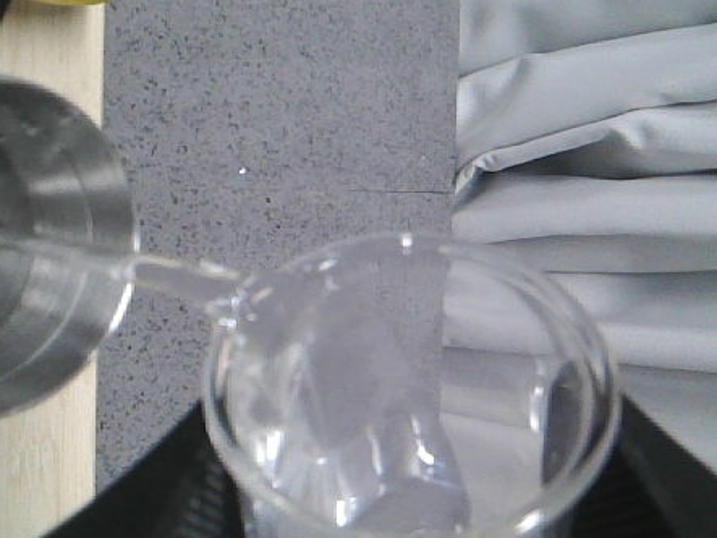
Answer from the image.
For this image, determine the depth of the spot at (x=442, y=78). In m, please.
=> Roughly 0.560 metres.
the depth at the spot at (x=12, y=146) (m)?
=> Roughly 0.122 metres.
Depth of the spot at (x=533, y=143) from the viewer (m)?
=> Roughly 0.534 metres.
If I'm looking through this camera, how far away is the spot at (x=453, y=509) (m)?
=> Roughly 0.138 metres.
